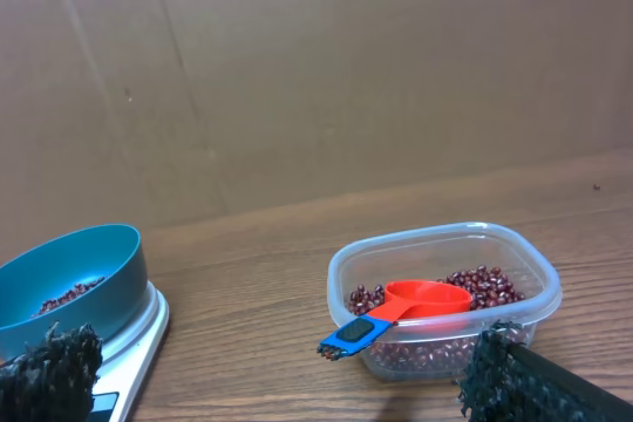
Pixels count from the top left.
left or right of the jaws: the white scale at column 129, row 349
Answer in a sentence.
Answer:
Aligning the TCP with the white scale at column 129, row 349 requires a shift to the left.
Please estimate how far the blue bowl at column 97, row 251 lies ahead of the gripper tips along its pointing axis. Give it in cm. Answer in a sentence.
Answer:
Counting only the direction the gripper points, the blue bowl at column 97, row 251 is ahead of the jaw tips by 30.9 cm.
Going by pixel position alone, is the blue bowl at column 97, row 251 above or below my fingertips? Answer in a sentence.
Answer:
In the picture, the blue bowl at column 97, row 251 is above the fingertips.
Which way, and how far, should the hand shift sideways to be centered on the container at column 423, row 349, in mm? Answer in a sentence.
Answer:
The TCP must translate sideways to align with the container at column 423, row 349, by 92 mm to the right.
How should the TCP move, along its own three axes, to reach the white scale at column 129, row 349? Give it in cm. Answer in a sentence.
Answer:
The hand-frame displacement from the fingertips to the white scale at column 129, row 349 is 15.2 cm to the left, 19.8 cm down and 19.7 cm forward.
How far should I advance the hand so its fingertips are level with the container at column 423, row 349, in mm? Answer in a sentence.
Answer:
The remaining forward travel before the fingers are even with the container at column 423, row 349 is 125 mm.
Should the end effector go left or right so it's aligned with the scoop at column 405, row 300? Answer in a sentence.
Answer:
With respect to the fingers, the scoop at column 405, row 300 is located on the right.
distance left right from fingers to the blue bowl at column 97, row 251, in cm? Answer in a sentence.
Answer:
To line the gripper up with the blue bowl at column 97, row 251, it needs to move 22.5 cm to the left.
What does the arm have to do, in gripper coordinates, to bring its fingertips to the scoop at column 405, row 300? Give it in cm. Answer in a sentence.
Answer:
The hand-frame displacement from the fingertips to the scoop at column 405, row 300 is 8.2 cm to the right, 10.2 cm down and 15.0 cm forward.
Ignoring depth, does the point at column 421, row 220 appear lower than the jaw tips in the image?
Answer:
No.
